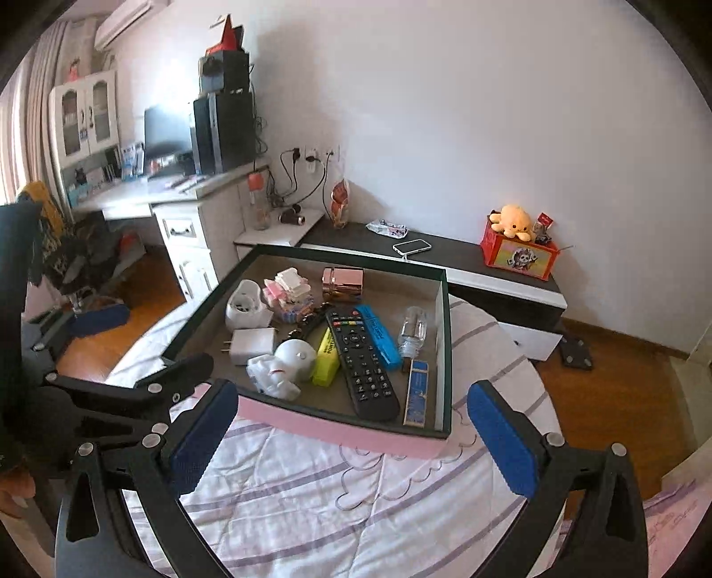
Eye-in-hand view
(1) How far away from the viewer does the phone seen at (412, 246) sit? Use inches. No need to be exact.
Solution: 44 in
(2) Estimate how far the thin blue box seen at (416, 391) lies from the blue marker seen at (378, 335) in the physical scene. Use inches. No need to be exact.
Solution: 3 in
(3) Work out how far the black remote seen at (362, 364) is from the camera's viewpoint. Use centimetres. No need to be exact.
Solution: 27 cm
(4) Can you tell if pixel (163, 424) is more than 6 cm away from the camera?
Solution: yes
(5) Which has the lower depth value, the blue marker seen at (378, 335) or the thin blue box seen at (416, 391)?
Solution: the thin blue box
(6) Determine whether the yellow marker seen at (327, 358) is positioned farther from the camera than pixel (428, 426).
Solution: yes
